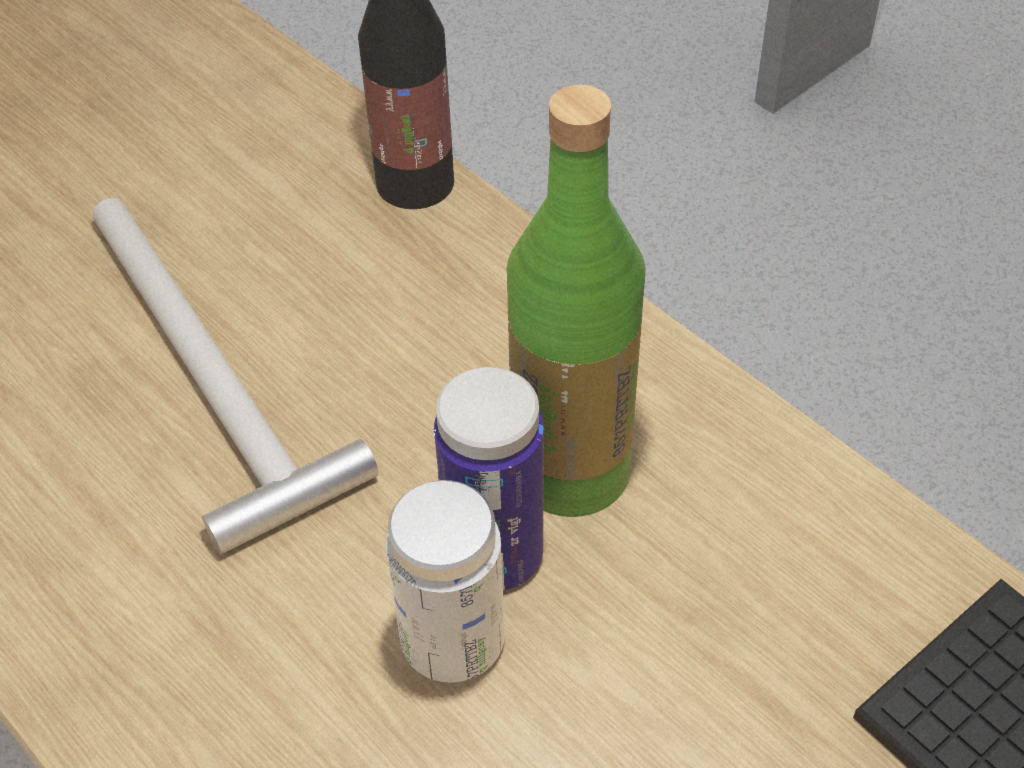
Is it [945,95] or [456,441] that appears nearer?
[456,441]

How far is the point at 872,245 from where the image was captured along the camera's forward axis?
204.1 cm

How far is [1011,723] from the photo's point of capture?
80.2cm

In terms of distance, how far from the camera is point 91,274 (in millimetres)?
1053

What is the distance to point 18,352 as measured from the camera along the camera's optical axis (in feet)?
3.31

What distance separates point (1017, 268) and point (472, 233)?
1.19m

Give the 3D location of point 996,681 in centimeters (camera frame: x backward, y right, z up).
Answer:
(-81.8, 27.3, -16.8)

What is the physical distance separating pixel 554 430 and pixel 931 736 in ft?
0.88

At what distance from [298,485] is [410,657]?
13.7cm

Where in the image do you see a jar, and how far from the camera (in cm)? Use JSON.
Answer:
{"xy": [446, 580], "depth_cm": 75.4}

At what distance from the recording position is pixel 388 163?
1.06 m

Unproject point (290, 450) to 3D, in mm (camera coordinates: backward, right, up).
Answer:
(-950, -145, -44)

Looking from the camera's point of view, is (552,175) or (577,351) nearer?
(552,175)

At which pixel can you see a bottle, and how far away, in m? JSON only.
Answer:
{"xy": [579, 313], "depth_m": 0.767}

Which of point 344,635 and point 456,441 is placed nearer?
point 456,441

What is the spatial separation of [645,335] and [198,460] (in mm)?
315

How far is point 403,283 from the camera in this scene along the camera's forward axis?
3.419ft

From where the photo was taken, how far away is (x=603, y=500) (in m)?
0.91

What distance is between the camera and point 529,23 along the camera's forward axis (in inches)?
93.38
